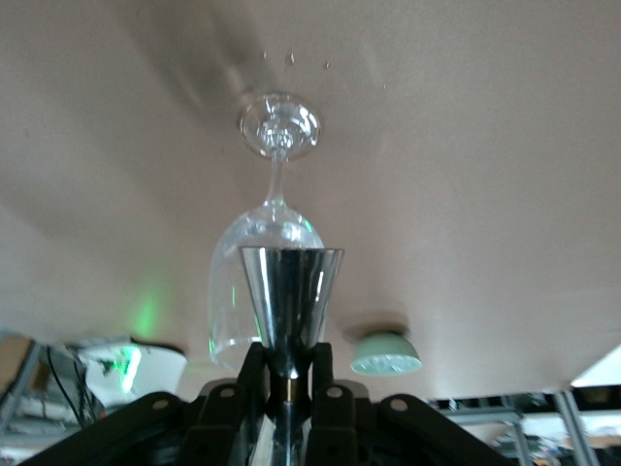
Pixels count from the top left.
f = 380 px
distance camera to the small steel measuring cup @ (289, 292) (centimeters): 13.2
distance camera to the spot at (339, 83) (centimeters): 28.6
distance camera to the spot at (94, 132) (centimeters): 32.2
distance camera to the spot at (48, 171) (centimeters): 36.1
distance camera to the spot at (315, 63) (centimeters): 27.3
